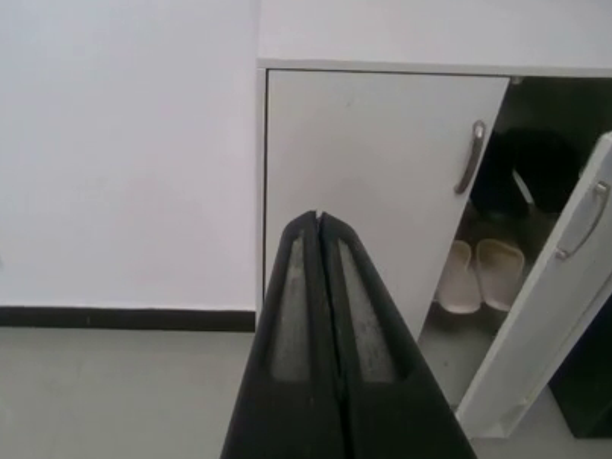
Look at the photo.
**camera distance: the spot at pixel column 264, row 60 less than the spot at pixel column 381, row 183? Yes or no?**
Yes.

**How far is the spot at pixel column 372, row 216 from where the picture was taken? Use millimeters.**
602 millimetres.

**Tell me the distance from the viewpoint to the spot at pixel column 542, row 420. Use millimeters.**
1051 millimetres.

